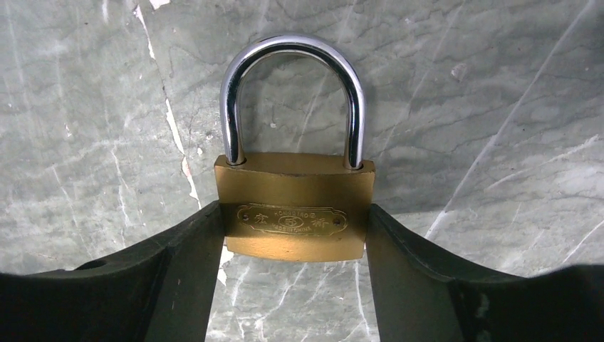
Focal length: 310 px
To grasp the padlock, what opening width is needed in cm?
About 5.6 cm, judging by the image.
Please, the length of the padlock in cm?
Maybe 9.7 cm.
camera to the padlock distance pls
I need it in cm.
Depth: 12.8 cm.
